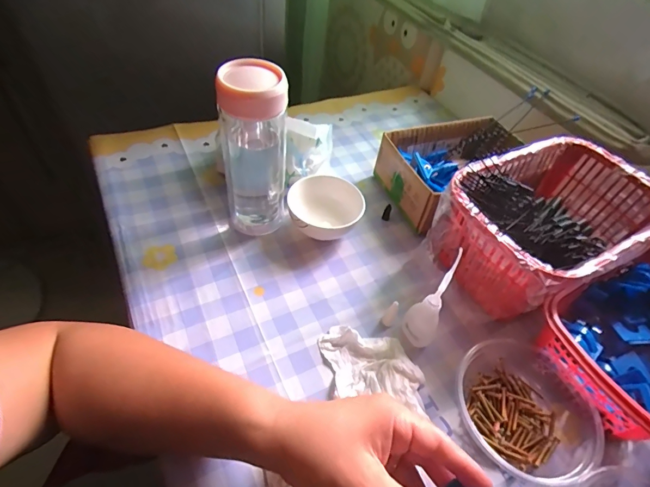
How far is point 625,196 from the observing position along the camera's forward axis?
44.1 cm

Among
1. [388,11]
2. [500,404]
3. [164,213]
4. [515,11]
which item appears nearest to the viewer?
[500,404]

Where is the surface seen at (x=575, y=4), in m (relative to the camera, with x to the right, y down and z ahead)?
(0.461, -0.441, 0.707)

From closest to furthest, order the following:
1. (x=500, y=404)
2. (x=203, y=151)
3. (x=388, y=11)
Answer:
1. (x=500, y=404)
2. (x=203, y=151)
3. (x=388, y=11)

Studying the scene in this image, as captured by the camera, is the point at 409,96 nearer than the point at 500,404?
No

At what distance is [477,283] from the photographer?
0.41 m

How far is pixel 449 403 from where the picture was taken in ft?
1.16

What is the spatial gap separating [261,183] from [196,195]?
3.93 inches

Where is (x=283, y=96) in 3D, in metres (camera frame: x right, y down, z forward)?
(-0.038, -0.133, 0.347)

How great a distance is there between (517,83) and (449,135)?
0.494ft

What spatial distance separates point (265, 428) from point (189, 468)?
11.2 cm

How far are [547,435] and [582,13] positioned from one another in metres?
0.78

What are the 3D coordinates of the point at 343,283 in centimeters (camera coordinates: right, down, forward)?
(2.0, 4.5, 43.0)

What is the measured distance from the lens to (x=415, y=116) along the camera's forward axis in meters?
0.68

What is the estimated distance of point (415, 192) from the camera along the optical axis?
0.46m

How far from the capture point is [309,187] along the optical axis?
1.534 feet

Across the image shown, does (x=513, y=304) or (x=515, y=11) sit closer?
(x=513, y=304)

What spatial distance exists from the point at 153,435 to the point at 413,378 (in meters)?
0.22

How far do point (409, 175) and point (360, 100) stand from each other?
0.30 metres

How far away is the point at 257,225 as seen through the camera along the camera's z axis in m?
0.47

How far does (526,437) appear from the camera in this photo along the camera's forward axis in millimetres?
332

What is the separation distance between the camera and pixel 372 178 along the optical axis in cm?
55.4
